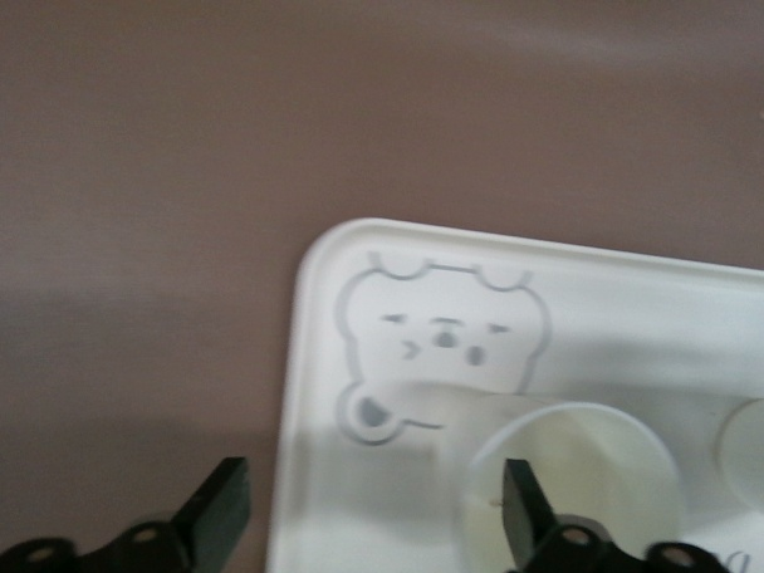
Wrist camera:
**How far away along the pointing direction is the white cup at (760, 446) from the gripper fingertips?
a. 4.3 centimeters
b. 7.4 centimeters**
b.

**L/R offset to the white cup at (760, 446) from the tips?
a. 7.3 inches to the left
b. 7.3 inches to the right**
b.

